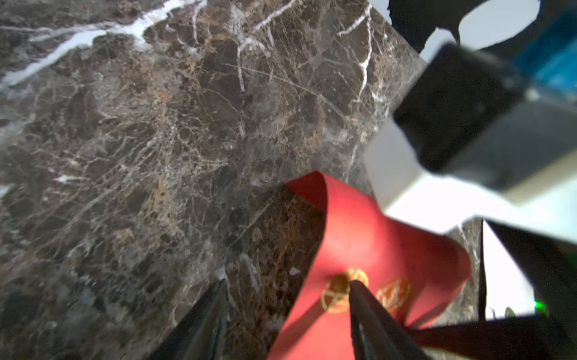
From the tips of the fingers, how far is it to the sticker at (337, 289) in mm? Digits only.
26
